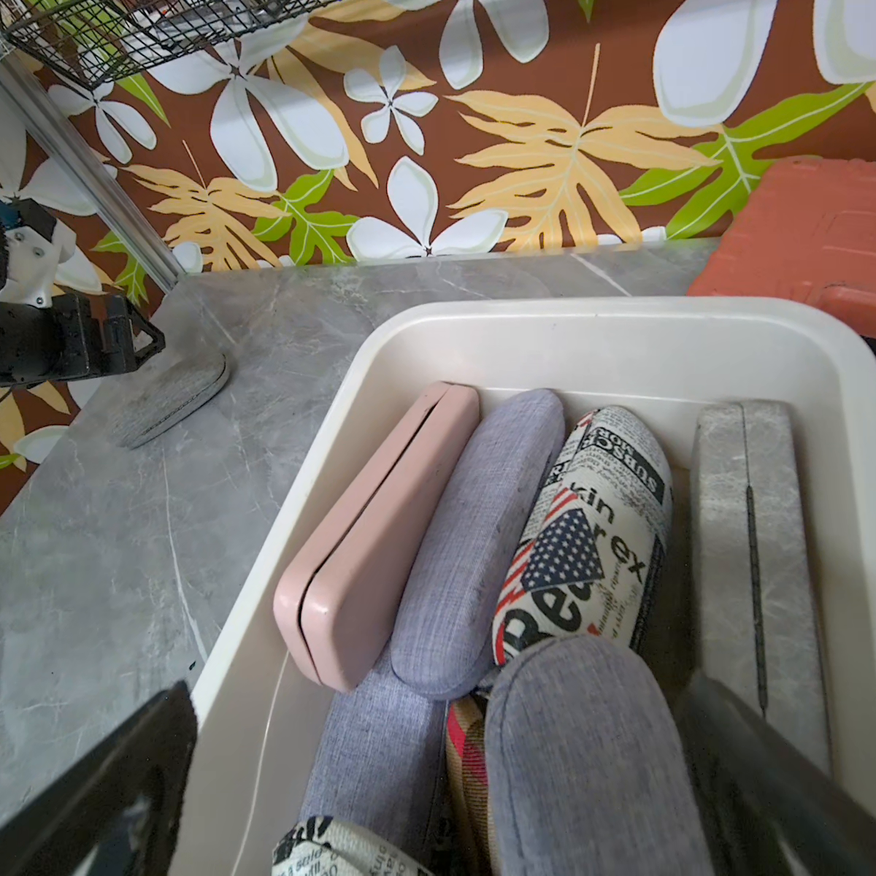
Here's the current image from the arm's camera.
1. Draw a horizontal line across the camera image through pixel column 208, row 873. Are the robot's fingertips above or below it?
Above
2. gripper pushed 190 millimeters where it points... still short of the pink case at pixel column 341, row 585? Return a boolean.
False
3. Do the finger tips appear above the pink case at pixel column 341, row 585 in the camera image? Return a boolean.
False
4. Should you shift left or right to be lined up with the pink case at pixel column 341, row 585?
Left
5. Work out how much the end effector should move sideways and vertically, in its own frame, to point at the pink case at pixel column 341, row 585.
Left by 34 millimeters, down by 49 millimeters
